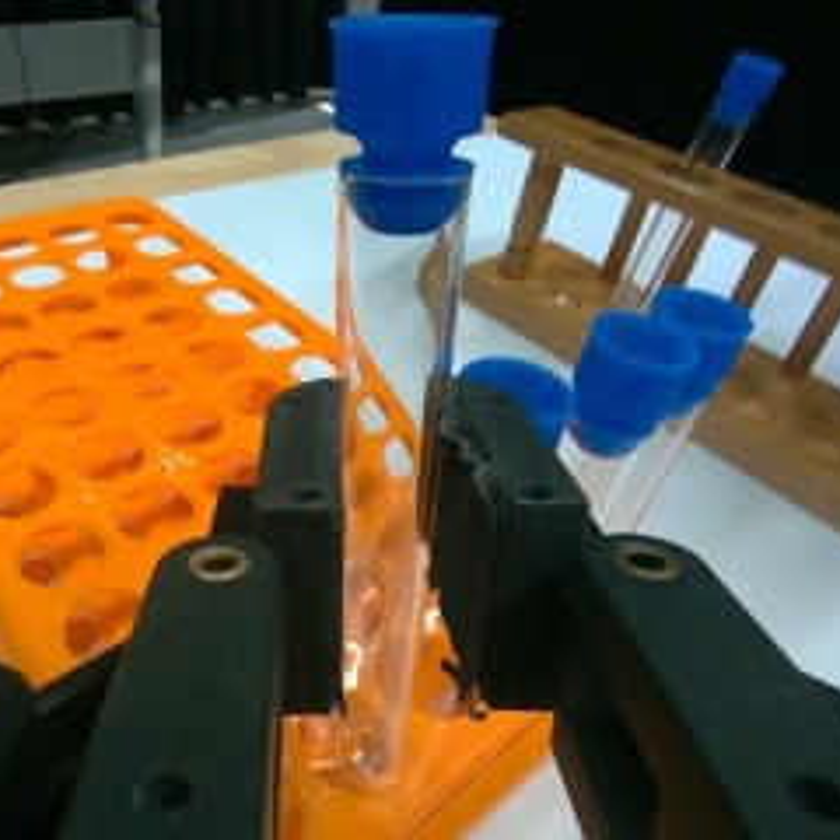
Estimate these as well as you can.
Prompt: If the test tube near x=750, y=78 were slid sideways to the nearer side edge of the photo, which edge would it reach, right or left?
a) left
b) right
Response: b

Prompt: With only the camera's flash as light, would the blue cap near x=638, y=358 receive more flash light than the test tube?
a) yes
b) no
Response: a

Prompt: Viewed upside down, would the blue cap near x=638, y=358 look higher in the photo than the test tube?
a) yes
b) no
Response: a

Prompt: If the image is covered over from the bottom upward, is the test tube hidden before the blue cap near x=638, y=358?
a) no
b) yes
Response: a

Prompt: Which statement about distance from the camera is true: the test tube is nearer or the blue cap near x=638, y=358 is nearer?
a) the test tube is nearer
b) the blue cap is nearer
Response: b

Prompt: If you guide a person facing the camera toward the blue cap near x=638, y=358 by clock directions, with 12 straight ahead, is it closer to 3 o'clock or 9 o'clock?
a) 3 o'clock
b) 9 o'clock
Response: b

